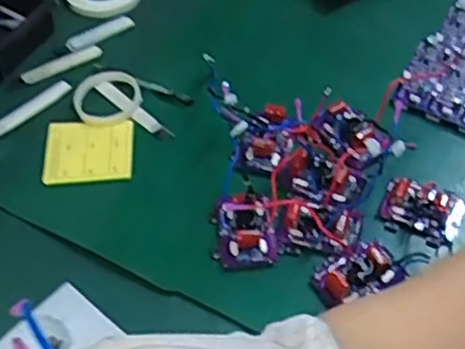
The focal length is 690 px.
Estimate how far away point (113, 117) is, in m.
0.93
